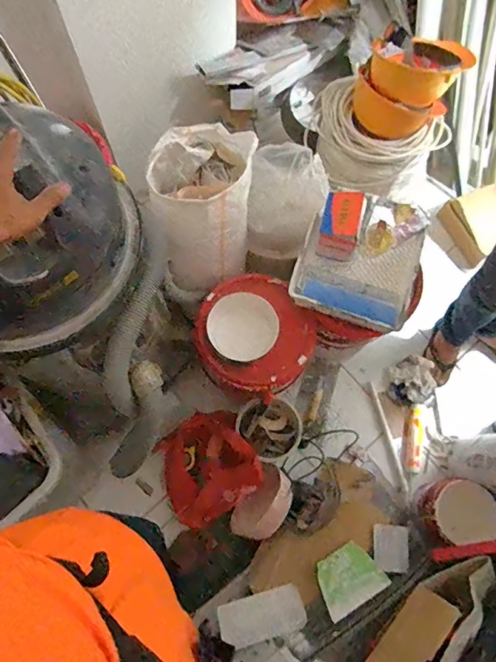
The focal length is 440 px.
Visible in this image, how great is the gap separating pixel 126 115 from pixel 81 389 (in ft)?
3.15

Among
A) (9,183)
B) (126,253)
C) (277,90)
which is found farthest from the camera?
(277,90)

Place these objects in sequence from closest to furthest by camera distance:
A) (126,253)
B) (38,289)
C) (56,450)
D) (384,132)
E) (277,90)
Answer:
(38,289) < (126,253) < (56,450) < (384,132) < (277,90)

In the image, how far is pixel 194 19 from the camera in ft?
4.21

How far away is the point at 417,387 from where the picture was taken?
53.71 inches

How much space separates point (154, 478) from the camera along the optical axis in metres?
1.29

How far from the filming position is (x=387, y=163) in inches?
48.33

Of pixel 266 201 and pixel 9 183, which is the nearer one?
pixel 9 183

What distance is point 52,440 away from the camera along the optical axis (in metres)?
0.97

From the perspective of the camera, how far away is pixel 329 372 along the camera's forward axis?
4.671ft

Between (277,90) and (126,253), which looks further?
(277,90)

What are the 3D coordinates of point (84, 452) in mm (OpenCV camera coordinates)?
(-388, 288, 1034)

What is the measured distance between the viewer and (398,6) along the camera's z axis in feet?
4.51

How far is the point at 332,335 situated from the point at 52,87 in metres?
0.97

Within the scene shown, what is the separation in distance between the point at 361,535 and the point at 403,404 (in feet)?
1.41

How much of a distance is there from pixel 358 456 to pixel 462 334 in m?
0.50

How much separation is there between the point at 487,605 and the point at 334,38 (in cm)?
164.2

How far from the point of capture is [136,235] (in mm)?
813

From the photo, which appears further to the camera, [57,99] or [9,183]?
[57,99]

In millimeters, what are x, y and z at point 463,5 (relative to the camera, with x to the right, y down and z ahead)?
(634, -957, 1286)

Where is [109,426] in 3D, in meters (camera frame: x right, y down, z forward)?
(-0.337, 0.234, 1.069)

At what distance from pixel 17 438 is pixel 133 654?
719 mm

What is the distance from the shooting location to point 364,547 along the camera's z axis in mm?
1094
